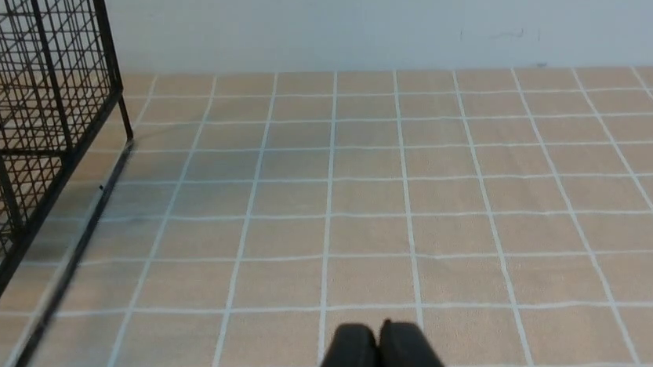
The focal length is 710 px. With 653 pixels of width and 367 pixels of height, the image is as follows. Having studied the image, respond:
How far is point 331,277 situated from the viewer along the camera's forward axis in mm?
398

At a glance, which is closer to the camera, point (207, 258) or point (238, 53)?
point (207, 258)

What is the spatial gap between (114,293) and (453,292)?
18.6 centimetres

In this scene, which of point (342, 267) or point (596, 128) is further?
point (596, 128)

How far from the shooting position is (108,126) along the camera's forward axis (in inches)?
21.42

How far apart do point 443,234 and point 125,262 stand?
188 mm

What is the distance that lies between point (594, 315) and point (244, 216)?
0.702 feet

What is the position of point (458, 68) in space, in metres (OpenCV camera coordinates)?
(0.112, -0.097, 0.596)

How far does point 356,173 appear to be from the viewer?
18.88 inches

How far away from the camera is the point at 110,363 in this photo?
357mm

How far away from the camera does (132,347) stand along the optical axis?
0.364 metres

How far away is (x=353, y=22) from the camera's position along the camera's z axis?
58.0 cm

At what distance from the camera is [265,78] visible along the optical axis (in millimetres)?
596

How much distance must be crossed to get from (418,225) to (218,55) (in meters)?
0.261

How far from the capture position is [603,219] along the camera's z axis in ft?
1.404

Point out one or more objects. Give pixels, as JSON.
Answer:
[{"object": "rack", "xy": [34, 131]}]

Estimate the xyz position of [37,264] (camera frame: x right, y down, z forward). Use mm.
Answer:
(-167, 47, 419)
